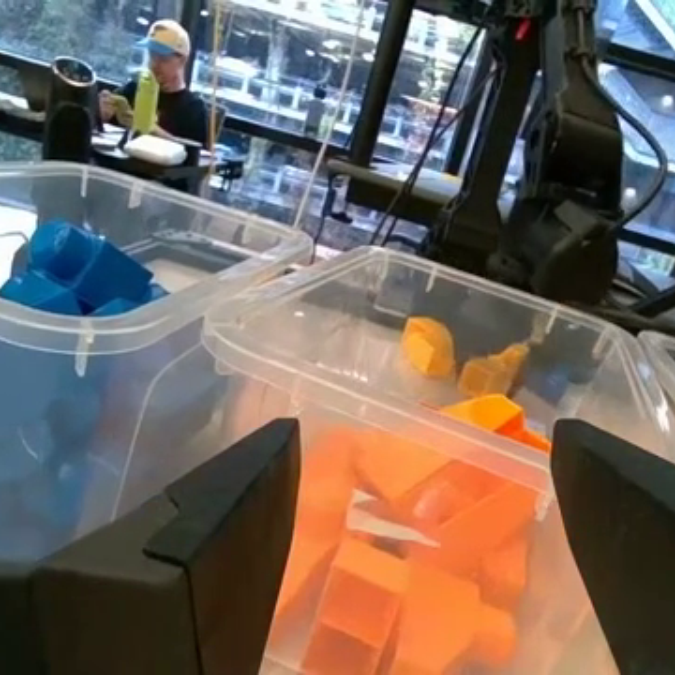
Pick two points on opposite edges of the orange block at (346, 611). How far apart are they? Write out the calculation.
Real size ≈ 3.2 cm
Edges: (321, 604), (393, 624)
Apparent size = √((393 − 321)² + (624 − 604)²) = 75 px
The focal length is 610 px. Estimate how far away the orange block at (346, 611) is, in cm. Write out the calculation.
Depth = focal length × real size ÷ apparent size = 610 × 3.2 ÷ 75 = 26.0 cm
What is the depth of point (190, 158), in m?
2.22
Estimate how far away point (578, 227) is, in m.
0.47
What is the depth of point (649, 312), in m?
0.73
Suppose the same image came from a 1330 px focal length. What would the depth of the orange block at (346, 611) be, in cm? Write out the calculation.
Depth = focal length × real size ÷ apparent size = 1330 × 3.2 ÷ 75 = 56.7 cm
